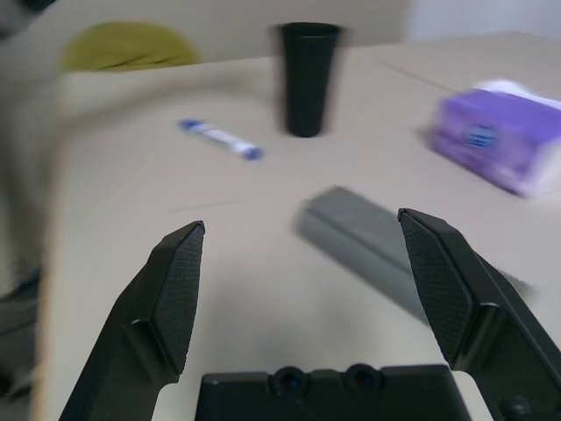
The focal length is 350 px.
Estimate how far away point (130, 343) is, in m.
0.078
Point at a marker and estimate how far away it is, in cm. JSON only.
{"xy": [242, 148], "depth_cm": 38.4}
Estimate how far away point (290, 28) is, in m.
0.393
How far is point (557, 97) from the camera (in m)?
0.541
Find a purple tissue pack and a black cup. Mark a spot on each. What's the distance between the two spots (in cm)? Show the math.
Purple tissue pack: at (501, 135), depth ~ 32.5 cm
Black cup: at (308, 43), depth ~ 35.0 cm
Offset in the image plane ~ 20.7 cm
Depth offset = 35.0 - 32.5 = 2.5 cm
Distance = sqrt(offset in the image plane**2 + depth offset**2) = sqrt(20.7**2 + 2.5**2) = 20.9 cm
